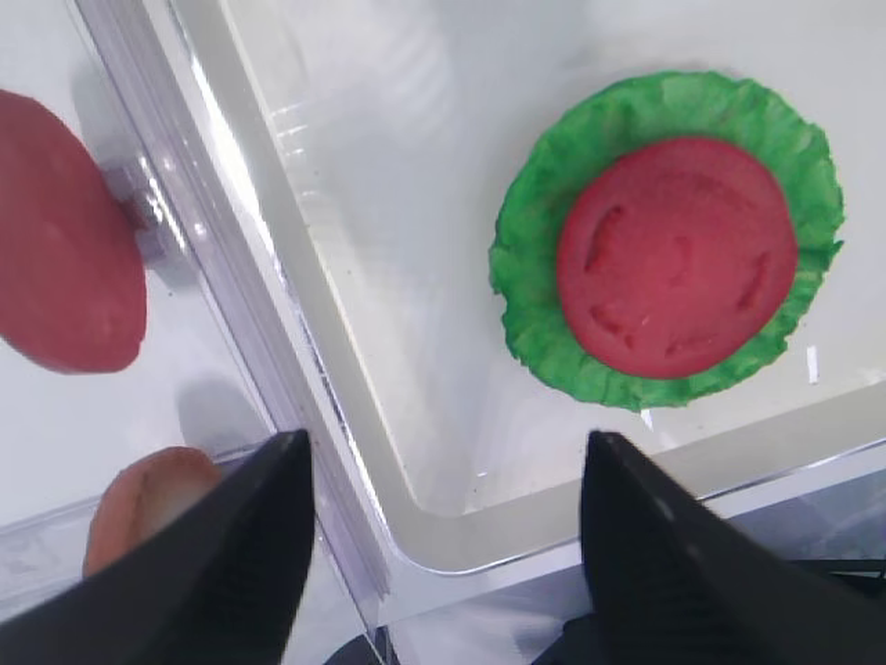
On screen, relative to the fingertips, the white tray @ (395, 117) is higher.
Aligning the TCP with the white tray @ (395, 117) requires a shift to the left.
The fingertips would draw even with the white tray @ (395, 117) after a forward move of 0.135 meters.
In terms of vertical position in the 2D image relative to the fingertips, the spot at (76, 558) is further down.
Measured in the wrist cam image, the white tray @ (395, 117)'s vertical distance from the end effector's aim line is 0.044 meters up.
